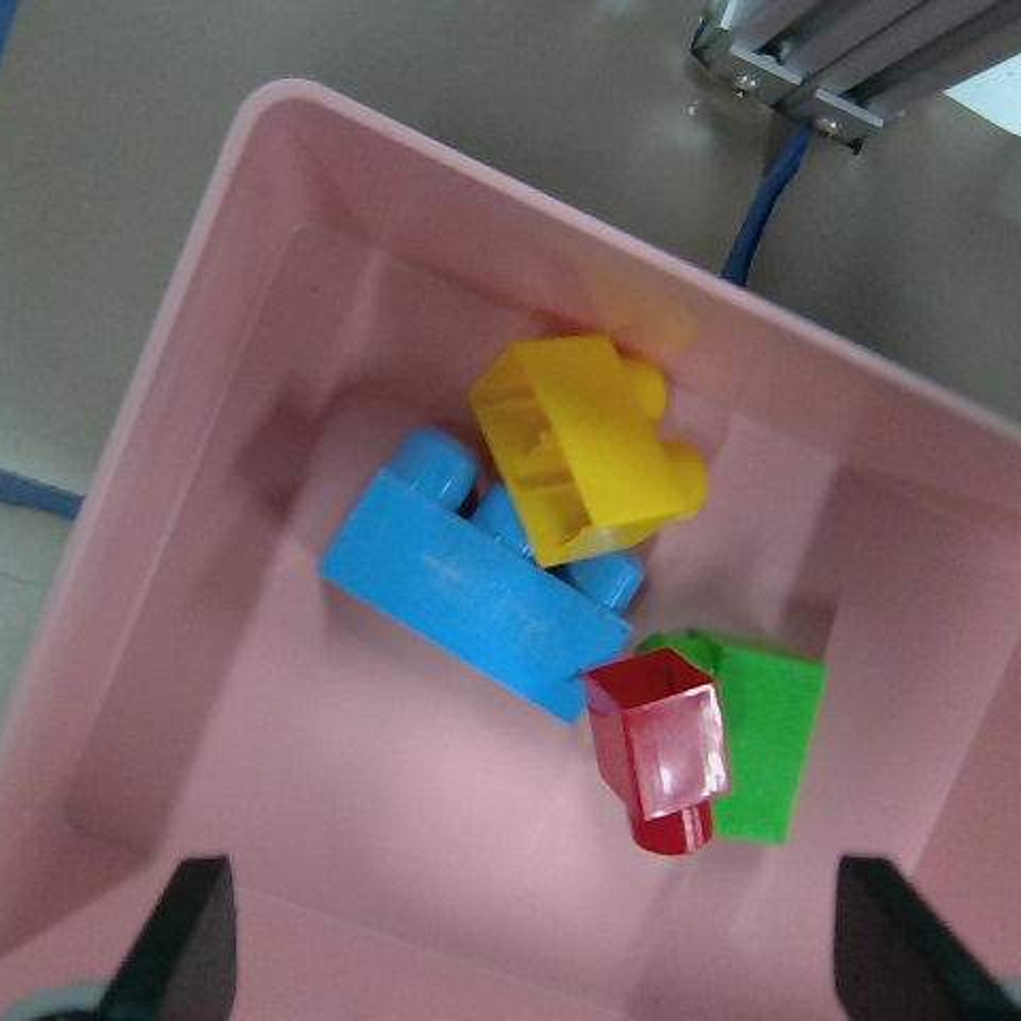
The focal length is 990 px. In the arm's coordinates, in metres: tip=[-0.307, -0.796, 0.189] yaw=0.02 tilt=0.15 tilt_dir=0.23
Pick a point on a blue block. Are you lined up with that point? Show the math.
Blue block: pixel (456, 579)
Spot straight below the gripper: (431, 640)
Gap right in the picture ≈ 0.005 m
Gap up in the picture ≈ 0.026 m
Picture right, in the arm's axes = (cos(yaw), sin(yaw)) = (cos(0.02), sin(0.02)) = (1.000, 0.020)
Picture up, in the arm's axes = (-sin(yaw), cos(yaw)) = (-0.020, 1.000)
Move = gap right × picture right + gap up × picture up = 0.005 × (1.000, 0.020) + 0.026 × (-0.020, 1.000) = (0.004, 0.026) m
New position = tip + move = (-0.307, -0.796) + (0.004, 0.026) = (-0.303, -0.770) m
Length of the move = √(0.004² + 0.026²) = 0.026 m
Lined up (within 0.02 m)? 0.026 ≥ 0.02, so no
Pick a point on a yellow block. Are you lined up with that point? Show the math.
Yellow block: pixel (566, 409)
Spot straight below the gripper: (431, 640)
Gap right in the picture ≈ 0.037 m
Gap up in the picture ≈ 0.076 m
Picture right, in the arm's axes = (cos(yaw), sin(yaw)) = (cos(0.02), sin(0.02)) = (1.000, 0.020)
Picture up, in the arm's axes = (-sin(yaw), cos(yaw)) = (-0.020, 1.000)
Move = gap right × picture right + gap up × picture up = 0.037 × (1.000, 0.020) + 0.076 × (-0.020, 1.000) = (0.035, 0.077) m
New position = tip + move = (-0.307, -0.796) + (0.035, 0.077) = (-0.272, -0.719) m
Length of the move = √(0.035² + 0.077²) = 0.085 m
Lined up (within 0.02 m)? 0.085 ≥ 0.02, so no
